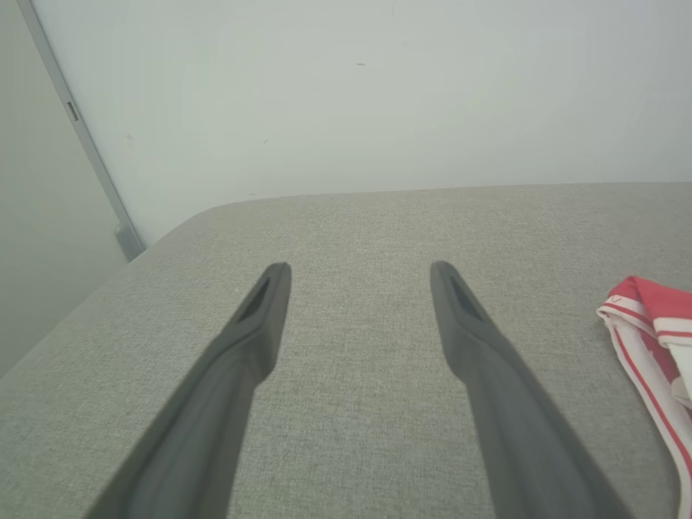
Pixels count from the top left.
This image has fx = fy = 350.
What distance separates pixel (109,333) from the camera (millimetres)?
331 millimetres from the camera.
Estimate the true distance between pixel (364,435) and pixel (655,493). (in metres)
About 0.15 metres apart.
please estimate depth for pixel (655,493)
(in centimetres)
Looks like 16 centimetres.
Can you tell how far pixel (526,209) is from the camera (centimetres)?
About 39 centimetres.
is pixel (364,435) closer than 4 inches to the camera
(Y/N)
N
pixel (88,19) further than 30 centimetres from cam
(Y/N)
Y
